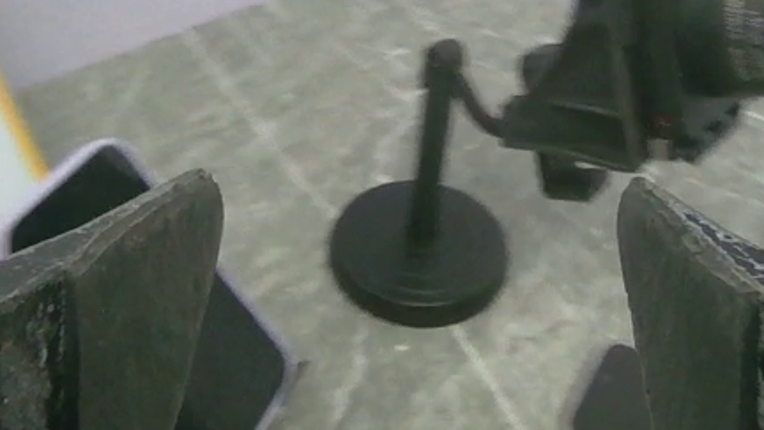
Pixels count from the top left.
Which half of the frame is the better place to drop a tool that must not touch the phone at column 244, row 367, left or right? Right.
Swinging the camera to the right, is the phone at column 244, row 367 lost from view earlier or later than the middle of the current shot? Earlier.
